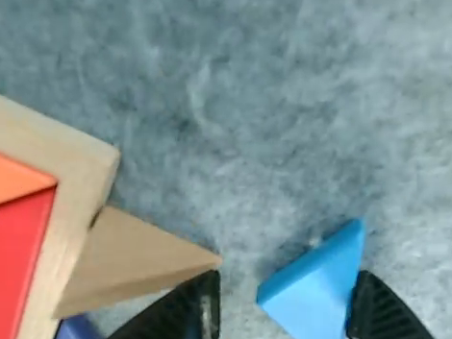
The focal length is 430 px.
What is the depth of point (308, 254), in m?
0.113
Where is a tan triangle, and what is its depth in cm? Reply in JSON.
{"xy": [126, 257], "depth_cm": 10.8}
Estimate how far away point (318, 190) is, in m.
0.107
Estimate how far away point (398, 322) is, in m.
0.098
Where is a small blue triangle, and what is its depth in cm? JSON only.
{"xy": [314, 284], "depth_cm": 10.9}
